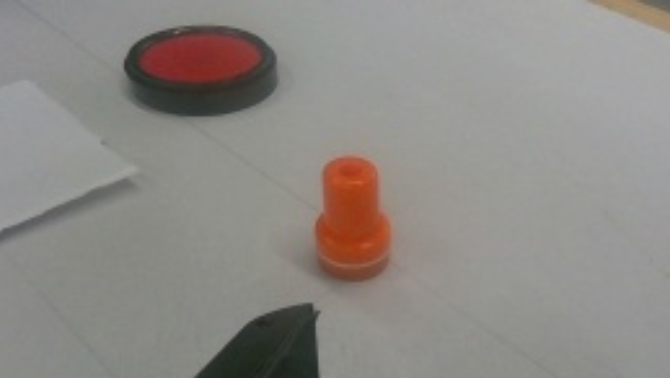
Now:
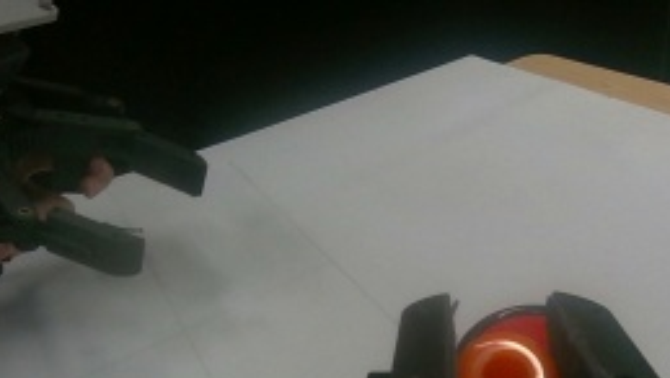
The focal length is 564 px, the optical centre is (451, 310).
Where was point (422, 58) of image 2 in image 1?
out of view
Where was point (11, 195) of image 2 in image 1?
out of view
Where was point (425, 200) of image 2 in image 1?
out of view
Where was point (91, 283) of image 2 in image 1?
out of view
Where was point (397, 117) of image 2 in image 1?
out of view
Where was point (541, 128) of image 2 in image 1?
out of view
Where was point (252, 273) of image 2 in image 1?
out of view
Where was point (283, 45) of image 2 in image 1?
out of view
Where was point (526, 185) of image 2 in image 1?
out of view
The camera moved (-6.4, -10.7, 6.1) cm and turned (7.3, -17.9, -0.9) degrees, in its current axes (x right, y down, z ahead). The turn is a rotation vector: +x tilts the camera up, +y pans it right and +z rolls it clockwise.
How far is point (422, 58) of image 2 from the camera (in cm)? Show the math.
Match in image 1: out of view, so can't triangulate
Depth by eye: about 71.1 cm
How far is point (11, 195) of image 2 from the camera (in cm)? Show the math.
Match in image 1: out of view, so can't triangulate
Depth by eye: about 24.3 cm
